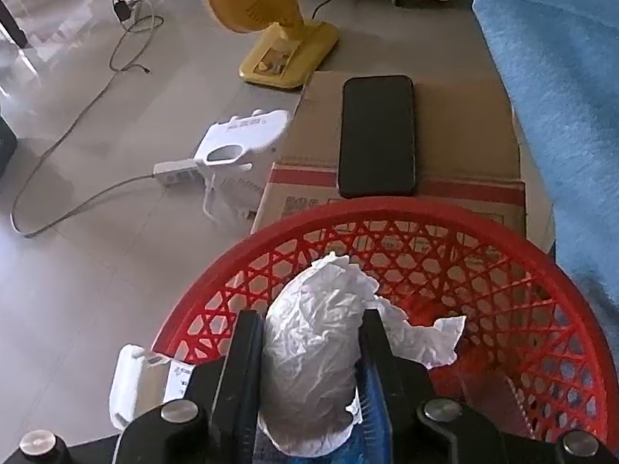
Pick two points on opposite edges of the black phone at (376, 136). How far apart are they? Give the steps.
Real size ≈ 7.3 cm
Edges: (340, 136), (417, 136)
Apparent size = 417 − 340 = 77 px
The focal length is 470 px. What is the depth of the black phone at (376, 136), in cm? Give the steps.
Depth = focal length × real size / apparent size = 470 × 7.3 / 77 = 44.6 cm
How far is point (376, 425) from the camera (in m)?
0.082
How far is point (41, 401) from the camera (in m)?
0.838
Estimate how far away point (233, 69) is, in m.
1.224
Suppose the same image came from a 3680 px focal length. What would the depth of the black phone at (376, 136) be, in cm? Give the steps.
Depth = focal length × real size / apparent size = 3680 × 7.3 / 77 = 348.9 cm
